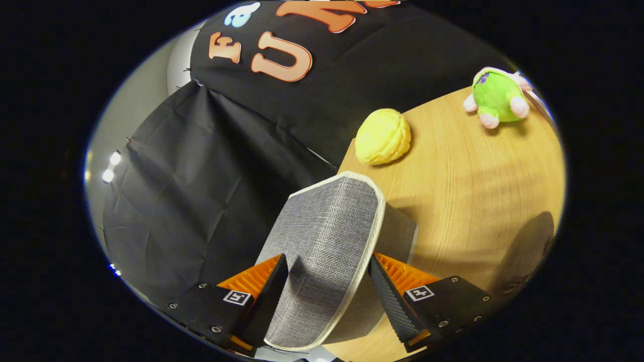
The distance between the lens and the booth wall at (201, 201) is 67 cm.
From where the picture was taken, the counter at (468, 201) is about 20 cm away.
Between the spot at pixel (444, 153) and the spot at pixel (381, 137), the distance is 15 cm.
